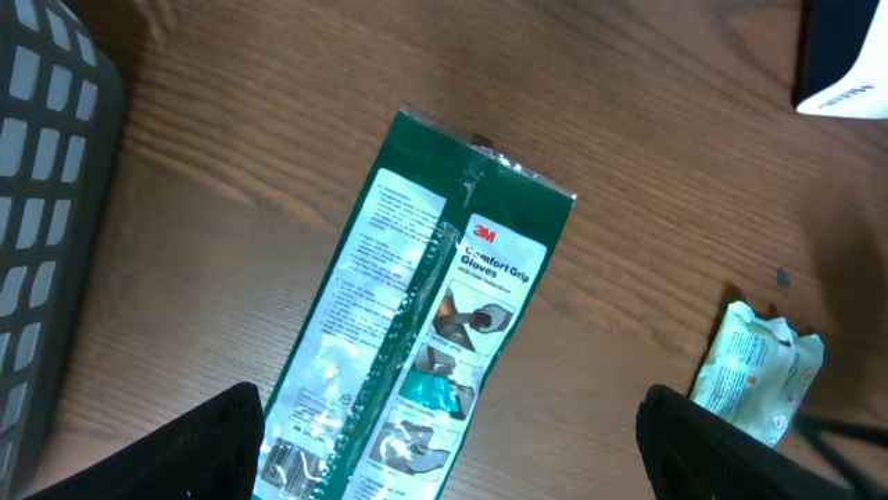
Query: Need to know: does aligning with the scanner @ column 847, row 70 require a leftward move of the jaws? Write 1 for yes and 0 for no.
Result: 0
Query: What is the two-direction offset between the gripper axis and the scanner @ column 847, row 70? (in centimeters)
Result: right 25.8 cm, then up 5.0 cm
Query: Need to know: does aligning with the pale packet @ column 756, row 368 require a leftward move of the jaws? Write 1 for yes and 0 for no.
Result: 0
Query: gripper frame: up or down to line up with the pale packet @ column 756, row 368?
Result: down
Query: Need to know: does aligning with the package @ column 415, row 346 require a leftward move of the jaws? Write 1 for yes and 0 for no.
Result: 1
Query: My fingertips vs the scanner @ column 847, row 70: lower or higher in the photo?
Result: lower
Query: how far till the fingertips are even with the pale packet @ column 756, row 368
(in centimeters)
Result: 19.3 cm
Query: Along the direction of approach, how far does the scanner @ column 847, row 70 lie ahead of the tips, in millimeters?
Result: 240 mm
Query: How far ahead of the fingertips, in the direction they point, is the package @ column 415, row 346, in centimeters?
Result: 17.5 cm
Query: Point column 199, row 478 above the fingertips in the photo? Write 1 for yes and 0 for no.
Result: 0
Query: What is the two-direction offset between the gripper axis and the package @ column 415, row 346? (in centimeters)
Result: left 2.1 cm, then down 12.0 cm
